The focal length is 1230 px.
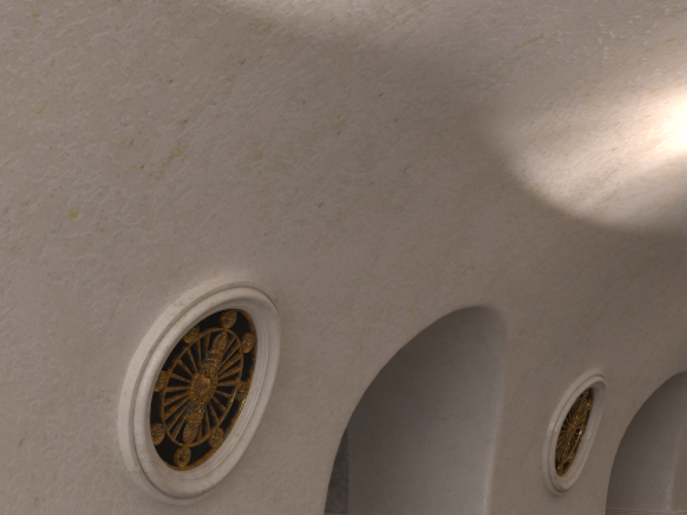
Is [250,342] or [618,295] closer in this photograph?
[250,342]

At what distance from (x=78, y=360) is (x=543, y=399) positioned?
236 inches

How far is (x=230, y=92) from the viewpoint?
5335 millimetres

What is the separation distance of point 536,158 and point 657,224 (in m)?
2.51

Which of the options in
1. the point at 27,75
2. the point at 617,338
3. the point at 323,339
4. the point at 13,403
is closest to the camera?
the point at 27,75

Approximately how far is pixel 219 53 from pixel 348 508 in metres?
6.42

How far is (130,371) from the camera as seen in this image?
5864mm

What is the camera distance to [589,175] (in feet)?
26.7

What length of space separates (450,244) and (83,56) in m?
3.65

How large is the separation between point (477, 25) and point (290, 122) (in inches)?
39.1

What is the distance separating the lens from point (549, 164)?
7692 millimetres

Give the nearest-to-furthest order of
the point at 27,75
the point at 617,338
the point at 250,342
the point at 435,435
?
the point at 27,75
the point at 250,342
the point at 435,435
the point at 617,338

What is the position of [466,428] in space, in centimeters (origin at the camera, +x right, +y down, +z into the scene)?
(101, 142, 1019)

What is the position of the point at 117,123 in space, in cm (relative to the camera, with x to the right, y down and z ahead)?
(-93, -55, 502)

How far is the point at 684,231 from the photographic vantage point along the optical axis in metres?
10.1

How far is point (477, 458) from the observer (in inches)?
401

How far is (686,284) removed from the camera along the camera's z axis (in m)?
11.6

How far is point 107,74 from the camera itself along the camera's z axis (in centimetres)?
479

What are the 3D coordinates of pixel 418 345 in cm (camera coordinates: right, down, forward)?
(61, 71, 992)

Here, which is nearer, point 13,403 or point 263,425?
point 13,403

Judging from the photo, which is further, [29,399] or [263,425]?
[263,425]

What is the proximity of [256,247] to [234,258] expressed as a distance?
0.50 ft

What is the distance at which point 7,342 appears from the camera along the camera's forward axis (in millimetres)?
5160
